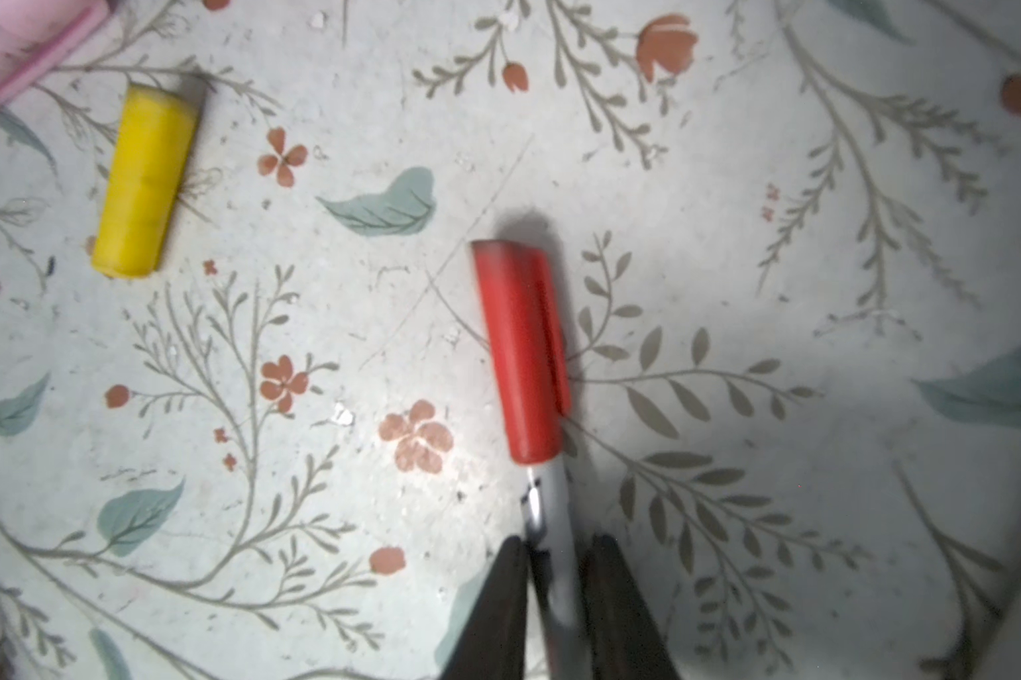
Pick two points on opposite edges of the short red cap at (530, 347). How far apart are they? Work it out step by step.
Physical size ≈ 1.5 cm
Edges: (492, 355), (562, 342)
Apparent size = √((562 − 492)² + (355 − 342)²) = 71 px
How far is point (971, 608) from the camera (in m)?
0.084
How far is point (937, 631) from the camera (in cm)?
8.5
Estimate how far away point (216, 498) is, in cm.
11.3
